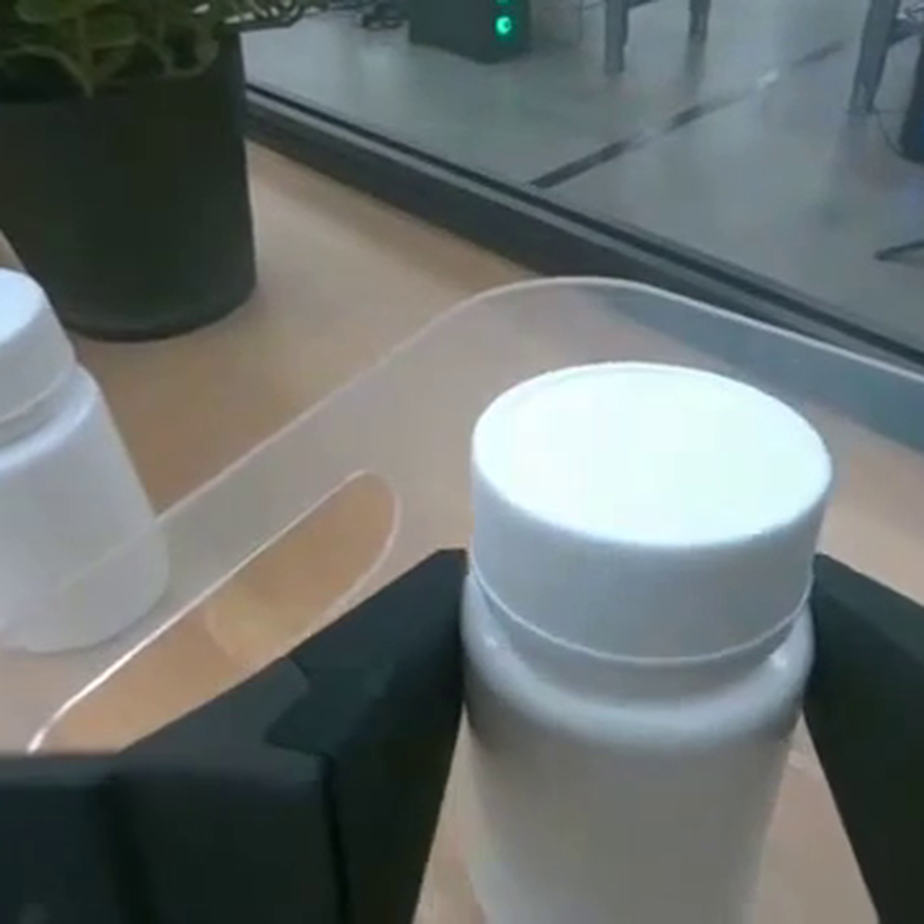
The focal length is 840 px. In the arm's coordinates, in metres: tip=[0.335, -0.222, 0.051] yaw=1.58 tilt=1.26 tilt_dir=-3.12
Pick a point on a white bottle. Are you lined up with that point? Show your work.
White bottle: pixel (640, 630)
Spot straight below the gripper: (637, 604)
Error right in the image ≈ -0.002 m
Error up in the image ≈ -0.025 m
Image right, in the arm's axes = (cos(yaw), sin(yaw)) = (cos(1.58), sin(1.58)) = (-0.009, 1.000)
Image up, in the arm's axes = (-sin(yaw), cos(yaw)) = (-1.000, -0.009)
Move = error right · image right + error up · image up = -0.002 · (-0.009, 1.000) + (-0.025) · (-1.000, -0.009) = (0.025, -0.002) m
Target = tip + move = (0.335, -0.222) + (0.025, -0.002) = (0.360, -0.224) m
Distance to move = √(0.025² + (-0.002)²) = 0.025 m
Lined up (within 0.02 m)? 0.025 ≥ 0.02, so no
